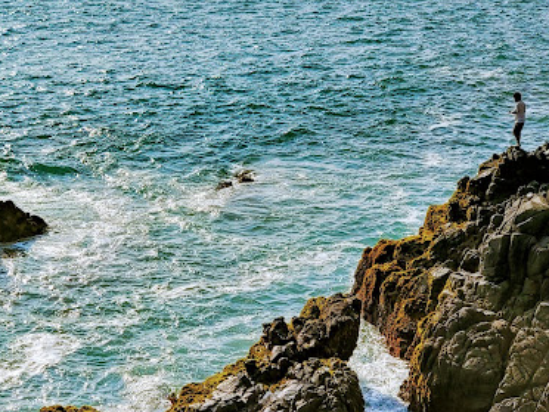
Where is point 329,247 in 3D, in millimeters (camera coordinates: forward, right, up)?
(30306, 1810, -1358)

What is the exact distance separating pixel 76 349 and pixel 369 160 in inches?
674

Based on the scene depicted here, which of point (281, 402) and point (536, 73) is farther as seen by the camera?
point (536, 73)

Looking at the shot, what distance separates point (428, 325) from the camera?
2036 cm

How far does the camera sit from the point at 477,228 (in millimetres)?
22287

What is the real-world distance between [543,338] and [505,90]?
29.9 meters

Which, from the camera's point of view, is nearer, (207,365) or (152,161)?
(207,365)

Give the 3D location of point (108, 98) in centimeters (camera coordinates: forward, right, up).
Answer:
(4532, -812, 526)

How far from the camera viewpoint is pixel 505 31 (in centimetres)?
5699

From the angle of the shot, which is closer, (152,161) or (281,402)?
(281,402)

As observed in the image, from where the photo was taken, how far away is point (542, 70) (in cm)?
4881

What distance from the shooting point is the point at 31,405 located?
22.0m

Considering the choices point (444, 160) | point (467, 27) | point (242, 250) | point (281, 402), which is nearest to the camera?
point (281, 402)

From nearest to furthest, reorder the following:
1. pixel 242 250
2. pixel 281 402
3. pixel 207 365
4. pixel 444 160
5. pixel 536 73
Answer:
1. pixel 281 402
2. pixel 207 365
3. pixel 242 250
4. pixel 444 160
5. pixel 536 73

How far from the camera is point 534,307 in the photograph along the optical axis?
60.0 feet

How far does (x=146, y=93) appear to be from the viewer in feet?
151

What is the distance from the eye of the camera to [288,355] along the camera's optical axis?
19.7 metres

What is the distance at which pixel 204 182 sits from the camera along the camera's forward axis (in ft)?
117

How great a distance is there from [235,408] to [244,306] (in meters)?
9.17

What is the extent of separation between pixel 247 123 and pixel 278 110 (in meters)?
2.37

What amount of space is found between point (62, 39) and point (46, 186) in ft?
75.1

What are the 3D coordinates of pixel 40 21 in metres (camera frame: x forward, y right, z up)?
(60.19, -15.17, 11.94)

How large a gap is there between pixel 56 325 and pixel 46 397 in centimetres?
370
